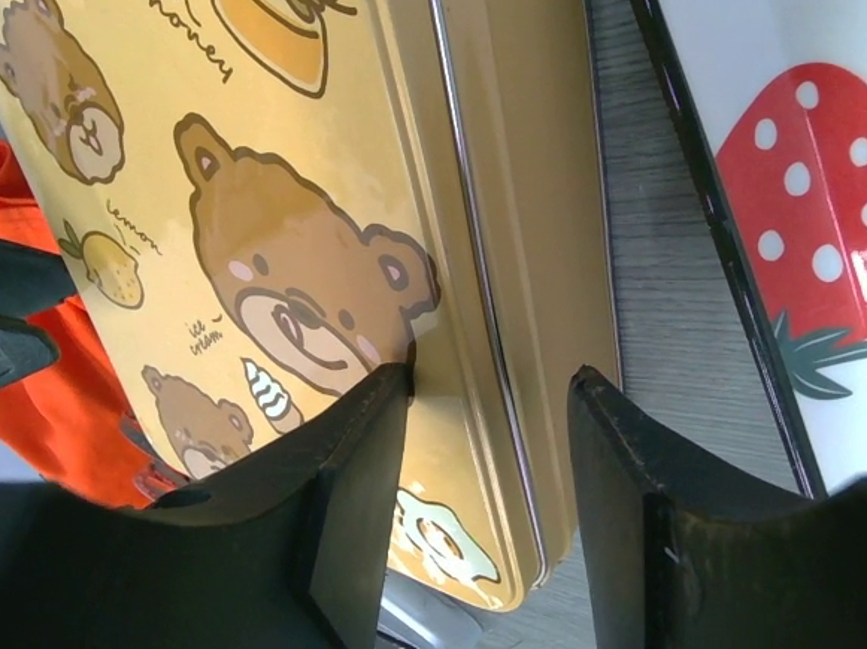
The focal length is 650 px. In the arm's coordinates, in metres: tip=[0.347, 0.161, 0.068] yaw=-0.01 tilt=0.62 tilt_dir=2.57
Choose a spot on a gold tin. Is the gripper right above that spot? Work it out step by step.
Gold tin: at (296, 108)
Spot straight below the gripper: (483, 377)
Error right in the image: about -0.035 m
Error up in the image: about 0.060 m
Image right, in the arm's axes = (cos(yaw), sin(yaw)) = (cos(-0.01), sin(-0.01)) = (1.000, -0.010)
Image up, in the arm's axes = (-sin(yaw), cos(yaw)) = (0.010, 1.000)
Move = error right * image right + error up * image up = -0.035 * (1.000, -0.010) + 0.060 * (0.010, 1.000) = (-0.034, 0.060) m
Goal = tip + move = (0.347, 0.161) + (-0.034, 0.060) = (0.313, 0.221) m
Length of the move = sqrt((-0.034)^2 + 0.060^2) = 0.069 m
Lined up (within 0.02 m)? 0.069 >= 0.02, so no
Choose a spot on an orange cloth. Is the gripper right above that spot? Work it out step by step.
Orange cloth: at (58, 414)
Spot straight below the gripper: (483, 377)
Error right in the image: about -0.326 m
Error up in the image: about -0.178 m
Image right, in the arm's axes = (cos(yaw), sin(yaw)) = (cos(-0.01), sin(-0.01)) = (1.000, -0.010)
Image up, in the arm's axes = (-sin(yaw), cos(yaw)) = (0.010, 1.000)
Move = error right * image right + error up * image up = -0.326 * (1.000, -0.010) + (-0.178) * (0.010, 1.000) = (-0.328, -0.175) m
Goal = tip + move = (0.347, 0.161) + (-0.328, -0.175) = (0.019, -0.014) m
Length of the move = sqrt((-0.328)^2 + (-0.175)^2) = 0.372 m
Lined up (within 0.02 m)? 0.372 >= 0.02, so no
